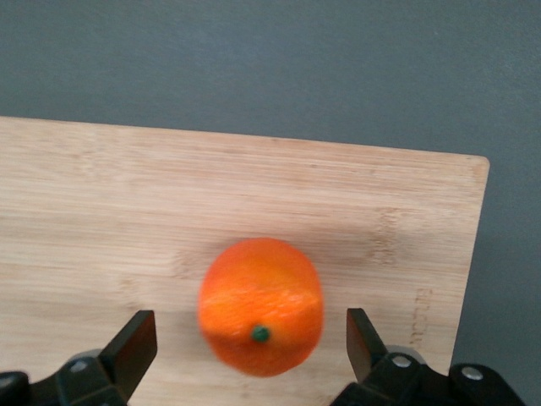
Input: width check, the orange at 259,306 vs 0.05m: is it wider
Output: yes
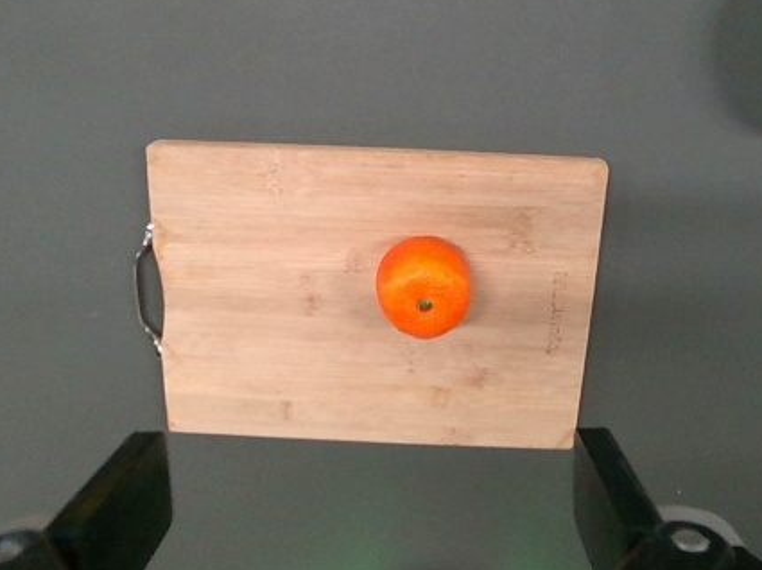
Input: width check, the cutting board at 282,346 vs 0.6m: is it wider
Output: no
